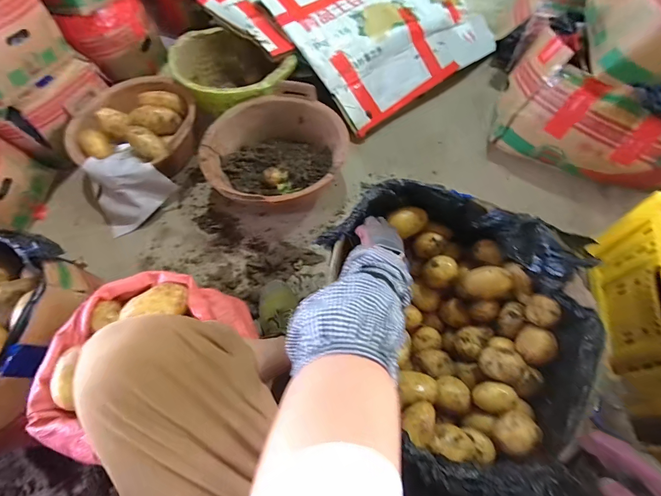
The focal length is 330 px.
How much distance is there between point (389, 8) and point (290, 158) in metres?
0.61

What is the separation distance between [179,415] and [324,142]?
0.83 metres

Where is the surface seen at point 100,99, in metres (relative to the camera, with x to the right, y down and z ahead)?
(-0.718, -0.464, 1.037)

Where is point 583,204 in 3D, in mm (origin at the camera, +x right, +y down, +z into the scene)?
(685, -117, 898)

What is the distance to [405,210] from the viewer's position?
659 millimetres

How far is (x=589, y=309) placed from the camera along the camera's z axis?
1.770ft

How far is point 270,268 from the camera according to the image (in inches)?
32.99

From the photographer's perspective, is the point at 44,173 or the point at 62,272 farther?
the point at 44,173

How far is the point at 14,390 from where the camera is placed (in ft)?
1.79

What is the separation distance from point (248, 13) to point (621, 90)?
104.7cm

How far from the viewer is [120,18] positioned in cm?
106.9

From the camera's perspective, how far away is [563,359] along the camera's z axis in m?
0.56

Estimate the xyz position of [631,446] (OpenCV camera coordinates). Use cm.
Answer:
(31.3, 20.6, 34.6)

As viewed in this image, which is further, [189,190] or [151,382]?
[189,190]

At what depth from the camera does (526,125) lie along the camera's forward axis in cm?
90.8

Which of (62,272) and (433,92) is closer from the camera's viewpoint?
(62,272)

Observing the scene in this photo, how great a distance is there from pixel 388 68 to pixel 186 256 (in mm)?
841

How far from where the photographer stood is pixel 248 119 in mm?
1139

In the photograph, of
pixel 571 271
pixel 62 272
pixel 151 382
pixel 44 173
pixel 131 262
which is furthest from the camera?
pixel 44 173

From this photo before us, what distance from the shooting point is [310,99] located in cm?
91.7

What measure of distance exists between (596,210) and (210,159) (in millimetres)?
1035

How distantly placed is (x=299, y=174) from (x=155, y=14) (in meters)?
0.95

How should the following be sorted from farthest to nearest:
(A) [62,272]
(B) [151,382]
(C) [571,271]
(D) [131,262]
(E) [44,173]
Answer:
(E) [44,173] > (D) [131,262] > (A) [62,272] > (C) [571,271] > (B) [151,382]
